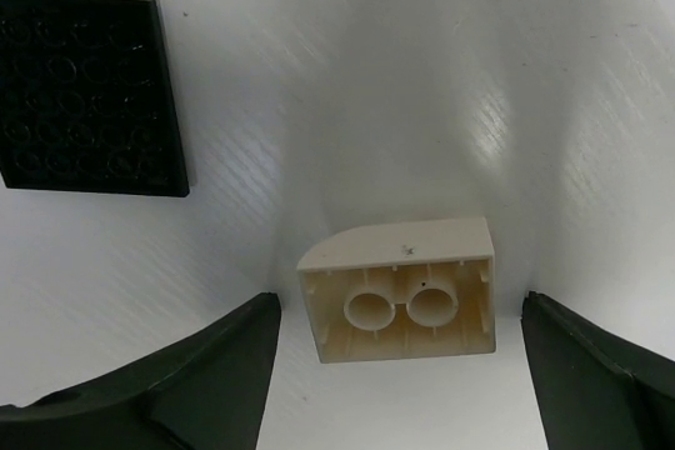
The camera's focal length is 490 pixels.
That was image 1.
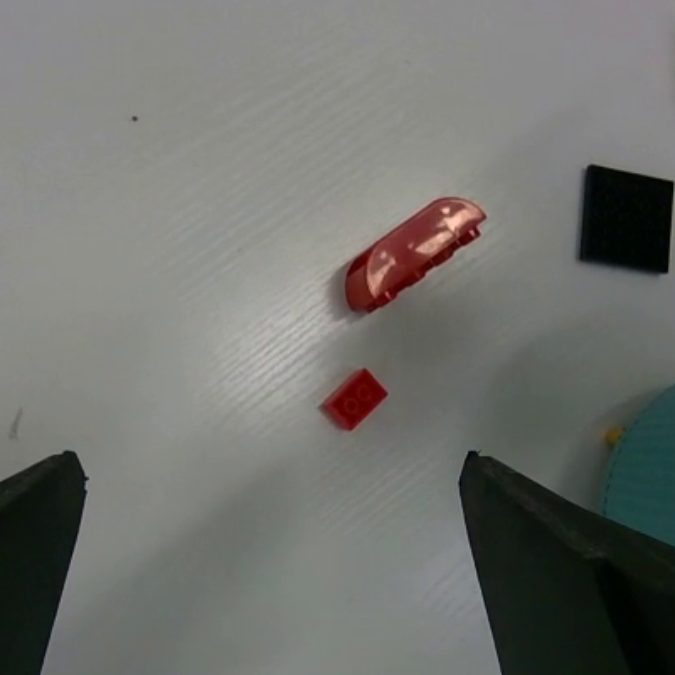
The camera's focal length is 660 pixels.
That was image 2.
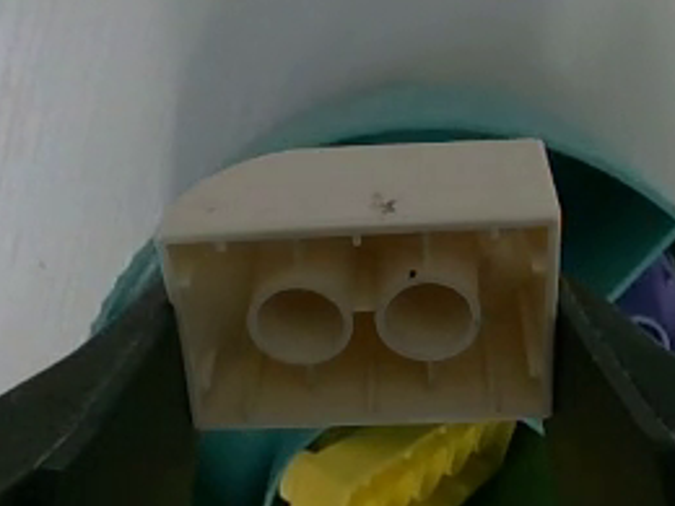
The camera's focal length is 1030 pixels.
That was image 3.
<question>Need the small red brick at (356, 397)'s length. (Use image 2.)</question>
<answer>Roughly 1.1 inches.</answer>
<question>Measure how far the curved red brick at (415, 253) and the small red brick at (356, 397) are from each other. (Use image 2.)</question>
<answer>Roughly 2.6 inches.</answer>
